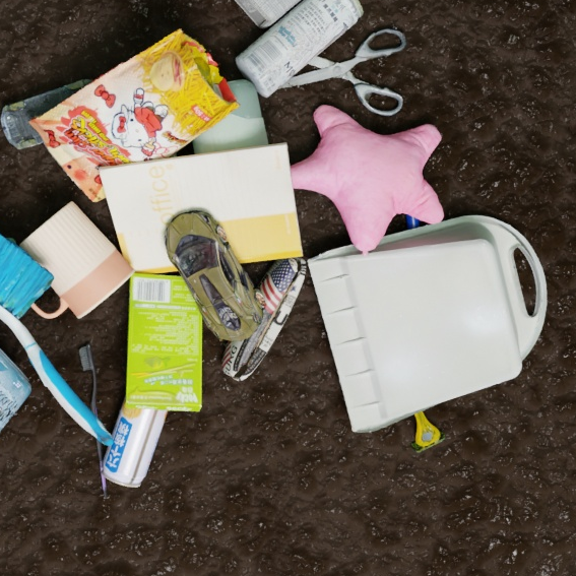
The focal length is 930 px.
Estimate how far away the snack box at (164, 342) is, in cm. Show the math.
Opposite edges: (167, 275), (163, 410)
True span ≈ 15.3 cm
Span in pixels = √((167 - 163)² + (410 - 275)²) = 135 px
Distance from the camera = focal length × true span / span in pixels = 930 × 15.3 / 135 = 105.4 cm
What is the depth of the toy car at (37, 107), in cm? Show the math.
Opposite edges: (1, 112), (91, 81)
True span ≈ 10.7 cm
Span in pixels = √((91 - 1)² + (112 - 81)²) = 95 px
Distance from the camera = focal length × true span / span in pixels = 930 × 10.7 / 95 = 104.7 cm
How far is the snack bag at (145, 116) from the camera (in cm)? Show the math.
Opposite edges: (59, 164), (218, 64)
True span ≈ 20.2 cm
Span in pixels = √((218 - 59)² + (164 - 64)²) = 188 px
Distance from the camera = focal length × true span / span in pixels = 930 × 20.2 / 188 = 99.9 cm
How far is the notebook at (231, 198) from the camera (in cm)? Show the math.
Opposite edges: (112, 221), (295, 198)
True span ≈ 20.5 cm
Span in pixels = √((295 - 112)² + (221 - 198)²) = 184 px
Distance from the camera = focal length × true span / span in pixels = 930 × 20.5 / 184 = 103.6 cm
